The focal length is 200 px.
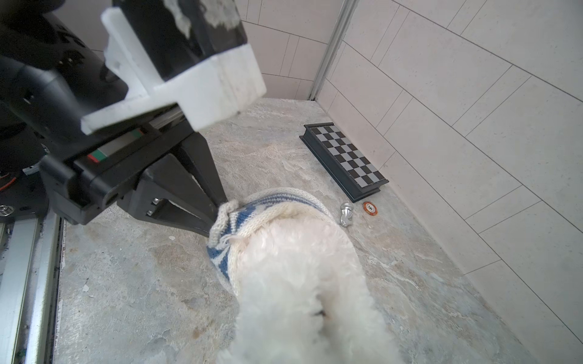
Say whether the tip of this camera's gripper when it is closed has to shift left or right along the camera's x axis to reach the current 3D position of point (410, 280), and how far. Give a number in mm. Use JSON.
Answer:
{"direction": "right", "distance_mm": 272}

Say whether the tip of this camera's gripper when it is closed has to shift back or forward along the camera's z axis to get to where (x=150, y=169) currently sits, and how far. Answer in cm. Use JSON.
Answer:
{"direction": "forward", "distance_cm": 1.9}

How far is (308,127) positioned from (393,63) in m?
0.291

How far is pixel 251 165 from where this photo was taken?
48.4 centimetres

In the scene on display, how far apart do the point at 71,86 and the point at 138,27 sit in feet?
0.240

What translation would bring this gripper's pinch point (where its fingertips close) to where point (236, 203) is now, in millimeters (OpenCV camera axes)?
(-33, -45, 67)

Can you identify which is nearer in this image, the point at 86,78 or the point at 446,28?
the point at 86,78

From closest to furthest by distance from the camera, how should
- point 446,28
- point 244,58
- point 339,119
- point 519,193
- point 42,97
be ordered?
point 244,58 → point 42,97 → point 519,193 → point 446,28 → point 339,119

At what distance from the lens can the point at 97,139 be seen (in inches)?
4.08

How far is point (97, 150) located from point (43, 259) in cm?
28.5

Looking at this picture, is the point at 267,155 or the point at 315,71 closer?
the point at 267,155

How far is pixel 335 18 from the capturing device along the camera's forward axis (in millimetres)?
677

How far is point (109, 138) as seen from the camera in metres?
0.107

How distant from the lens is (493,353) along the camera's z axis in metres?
0.386

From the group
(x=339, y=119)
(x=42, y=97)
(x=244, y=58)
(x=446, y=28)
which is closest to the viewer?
(x=244, y=58)

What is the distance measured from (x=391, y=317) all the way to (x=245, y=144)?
461 mm

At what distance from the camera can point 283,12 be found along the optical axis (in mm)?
605

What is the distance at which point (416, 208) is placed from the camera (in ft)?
1.899

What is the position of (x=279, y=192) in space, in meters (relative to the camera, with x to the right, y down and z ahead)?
(-0.001, -0.002, 0.172)

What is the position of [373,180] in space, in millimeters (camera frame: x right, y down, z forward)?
(241, -37, 535)

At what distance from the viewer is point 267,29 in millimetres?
620

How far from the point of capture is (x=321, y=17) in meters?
0.657

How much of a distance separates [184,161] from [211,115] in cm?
7.0

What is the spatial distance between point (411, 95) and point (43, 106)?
684 mm

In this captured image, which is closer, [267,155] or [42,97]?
[42,97]

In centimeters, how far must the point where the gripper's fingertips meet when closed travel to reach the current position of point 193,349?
23.4

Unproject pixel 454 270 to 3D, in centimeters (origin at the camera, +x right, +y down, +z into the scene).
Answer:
(41.3, 16.4, 48.5)
